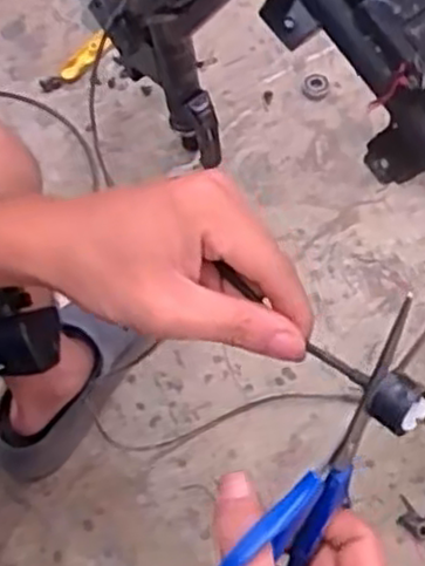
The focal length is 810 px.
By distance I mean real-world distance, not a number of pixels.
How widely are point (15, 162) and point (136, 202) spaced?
0.508ft

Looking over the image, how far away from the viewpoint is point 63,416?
2.620ft

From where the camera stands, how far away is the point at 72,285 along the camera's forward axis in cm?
35.4

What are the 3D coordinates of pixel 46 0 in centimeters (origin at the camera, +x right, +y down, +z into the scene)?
(-22.5, -38.2, 105.7)

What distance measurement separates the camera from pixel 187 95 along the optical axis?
865mm

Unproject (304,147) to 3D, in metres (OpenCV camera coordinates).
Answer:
(0.113, -0.166, 0.974)

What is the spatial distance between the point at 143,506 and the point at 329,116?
50.2cm

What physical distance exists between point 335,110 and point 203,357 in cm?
35.4

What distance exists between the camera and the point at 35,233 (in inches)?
14.11

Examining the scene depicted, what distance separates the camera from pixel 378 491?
2.756 ft

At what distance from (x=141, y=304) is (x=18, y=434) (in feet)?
1.700

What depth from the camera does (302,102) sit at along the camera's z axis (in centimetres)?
100.0

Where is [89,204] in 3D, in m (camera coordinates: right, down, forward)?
(-0.055, -0.035, 0.357)

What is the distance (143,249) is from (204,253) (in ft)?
0.084

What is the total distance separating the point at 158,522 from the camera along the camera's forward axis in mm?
822

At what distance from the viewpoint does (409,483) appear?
844mm

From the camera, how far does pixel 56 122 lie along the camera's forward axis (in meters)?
0.995

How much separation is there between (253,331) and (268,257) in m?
0.032
